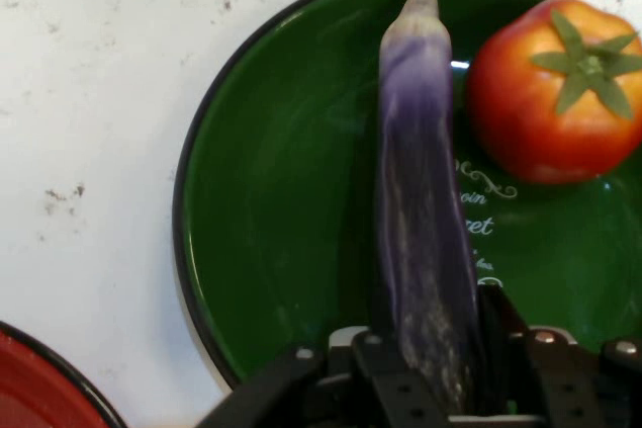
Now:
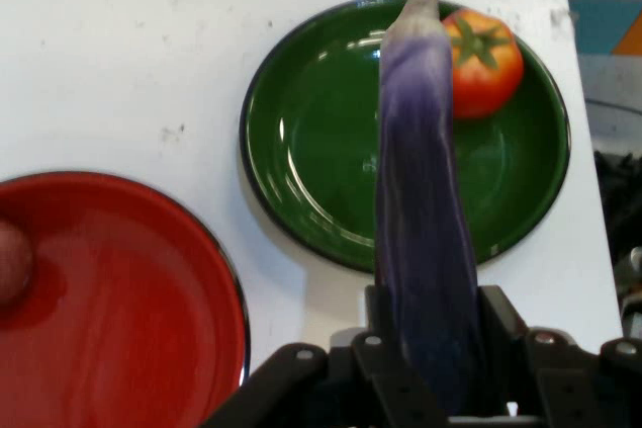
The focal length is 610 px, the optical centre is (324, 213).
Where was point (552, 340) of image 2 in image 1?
on the gripper
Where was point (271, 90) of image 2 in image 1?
[228, 131]
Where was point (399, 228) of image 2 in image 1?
moved
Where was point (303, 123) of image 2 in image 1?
[283, 183]
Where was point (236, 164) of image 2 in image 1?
[170, 253]
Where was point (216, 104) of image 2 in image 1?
[138, 146]
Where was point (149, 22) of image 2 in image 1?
[26, 2]
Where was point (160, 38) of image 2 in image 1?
[43, 30]
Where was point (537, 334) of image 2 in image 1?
on the gripper
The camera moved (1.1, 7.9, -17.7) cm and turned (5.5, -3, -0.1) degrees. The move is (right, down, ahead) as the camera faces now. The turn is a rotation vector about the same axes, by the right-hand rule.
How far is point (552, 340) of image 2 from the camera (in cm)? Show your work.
Same point in image 1: it moves with the camera, so can't triangulate
Depth: about 13.7 cm
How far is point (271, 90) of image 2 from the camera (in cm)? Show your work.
Same point in image 1: (228, 131)
Lens distortion: small
Without the rotation = (228, 131) rotated by (-5.5, 3, 0.1) degrees = (261, 190)
Shift in y = 190 - 90 = 100 px
Pixels from centre = 190 - 213 = -23 px
Depth = (focal length * move down - pixels from centre * move ahead) / shift = (610 * 7.9 - (-23) * (-17.7)) / 100 = (4819 - 407.1) / 100 = 4411.9 / 100 = 44.1 cm
